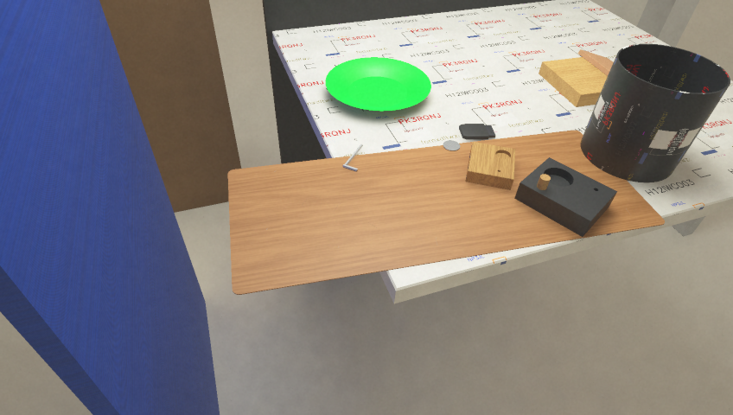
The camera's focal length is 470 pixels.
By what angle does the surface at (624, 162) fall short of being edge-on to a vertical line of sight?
1°
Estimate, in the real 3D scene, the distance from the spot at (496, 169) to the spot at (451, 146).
4in
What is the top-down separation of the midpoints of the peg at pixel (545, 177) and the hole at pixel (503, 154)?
3in
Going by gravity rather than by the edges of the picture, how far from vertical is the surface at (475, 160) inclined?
90°
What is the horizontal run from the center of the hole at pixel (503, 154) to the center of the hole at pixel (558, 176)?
3in
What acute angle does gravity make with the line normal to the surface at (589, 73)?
0°
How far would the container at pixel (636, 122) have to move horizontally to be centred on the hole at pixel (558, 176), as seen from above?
7in
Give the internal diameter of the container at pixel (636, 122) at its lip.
5in
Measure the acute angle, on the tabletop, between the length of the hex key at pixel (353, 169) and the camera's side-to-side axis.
65°
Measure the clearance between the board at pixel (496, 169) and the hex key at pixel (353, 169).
6in
